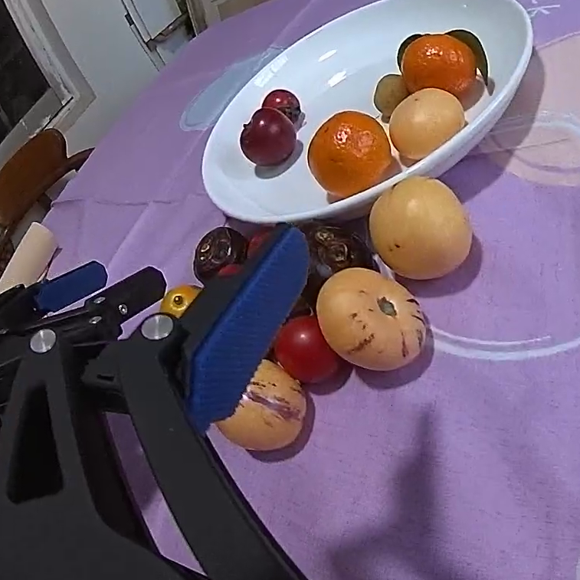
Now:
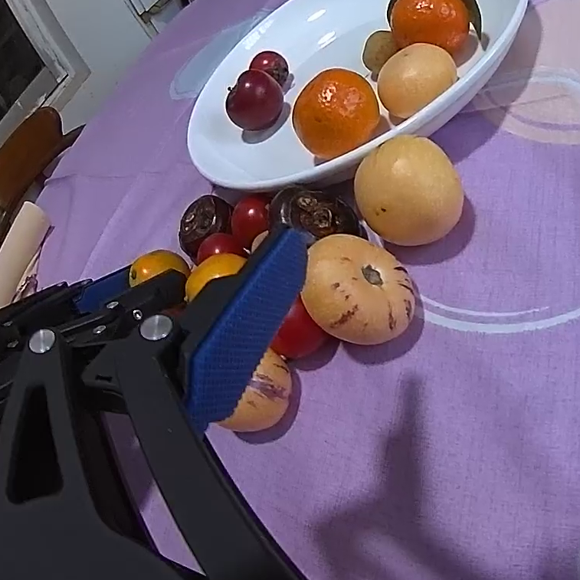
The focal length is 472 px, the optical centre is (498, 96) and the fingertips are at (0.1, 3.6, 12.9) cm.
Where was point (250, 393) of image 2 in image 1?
[267, 413]
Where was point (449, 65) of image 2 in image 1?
[457, 110]
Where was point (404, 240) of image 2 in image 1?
[415, 274]
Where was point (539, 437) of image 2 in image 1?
[542, 455]
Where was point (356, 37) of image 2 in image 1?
[365, 77]
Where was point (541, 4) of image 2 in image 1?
[544, 49]
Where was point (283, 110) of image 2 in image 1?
[296, 148]
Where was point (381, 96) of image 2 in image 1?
[393, 138]
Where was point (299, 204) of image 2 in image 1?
[316, 238]
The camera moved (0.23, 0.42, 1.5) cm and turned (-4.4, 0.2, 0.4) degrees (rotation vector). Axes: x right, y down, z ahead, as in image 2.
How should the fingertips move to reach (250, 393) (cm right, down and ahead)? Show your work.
Same point in image 1: (267, 413)
Lens distortion: too large to triangulate
Estimated depth ≈ 13.3 cm
Right of the camera ≈ -9.3 cm
Down from the camera ≈ 11.2 cm
Offset = (right, down, depth) - fingertips = (-9.3, 11.2, 13.3) - (0.1, 3.6, 12.9) = (-9.4, 7.6, 0.4) cm
Between the fingers? no
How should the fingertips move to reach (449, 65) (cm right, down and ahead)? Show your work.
Same point in image 1: (457, 110)
Lens distortion: small
Corrected for the turn = (457, 110) rotated by (4.4, -0.2, -0.4) degrees = (455, 74)
Disparity in y = 74 - 65 = 9 px, too small to triangulate
Estimated depth ≈ 24.9 cm
Right of the camera = (x - centre x) * depth / focal length = (449 - 498) * 24.9 / 472 = -2.6 cm
Down from the camera = (y - centre y) * depth / focal length = (65 - 96) * 24.9 / 472 = -1.6 cm
Offset = (right, down, depth) - fingertips = (-2.6, -1.6, 24.9) - (0.1, 3.6, 12.9) = (-2.7, -5.2, 12.0) cm
Between the fingers? no
